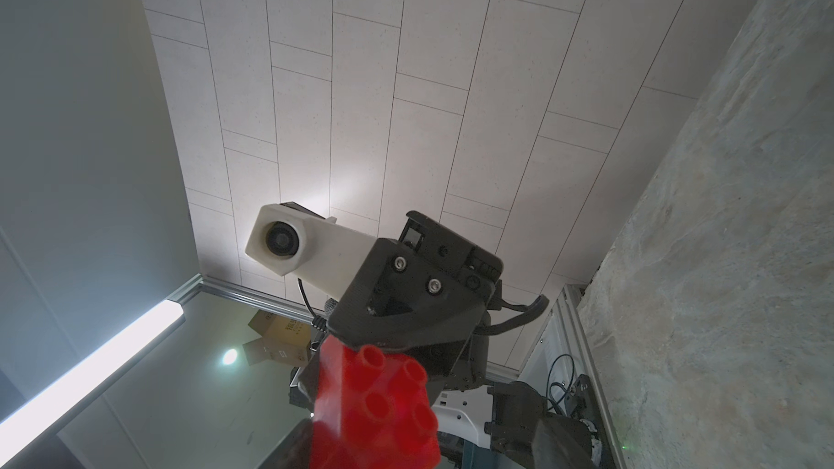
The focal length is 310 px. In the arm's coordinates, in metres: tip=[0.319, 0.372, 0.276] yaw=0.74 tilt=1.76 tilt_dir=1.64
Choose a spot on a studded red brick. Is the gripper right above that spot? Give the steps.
Studded red brick: pixel (376, 417)
Going straight down, the gripper lands at: (428, 430)
Gap right in the picture ≈ 0.000 m
Gap up in the picture ≈ -0.007 m (measured parallel to the ground, though from here the point appears above the landing spot)
Picture right, in the arm's axes = (cos(yaw), sin(yaw)) = (cos(0.74), sin(0.74)) = (0.738, 0.674)
Picture up, in the arm's axes = (-sin(yaw), cos(yaw)) = (-0.674, 0.738)
Move = gap right × picture right + gap up × picture up = 0.000 × (0.738, 0.674) + (-0.007) × (-0.674, 0.738) = (0.005, -0.005) m
Goal = tip + move = (0.319, 0.372) + (0.005, -0.005) = (0.324, 0.367) m
Distance to move = √(0.005² + (-0.005)²) = 0.007 m
Lined up (within 0.02 m)? 0.007 < 0.02, so yes
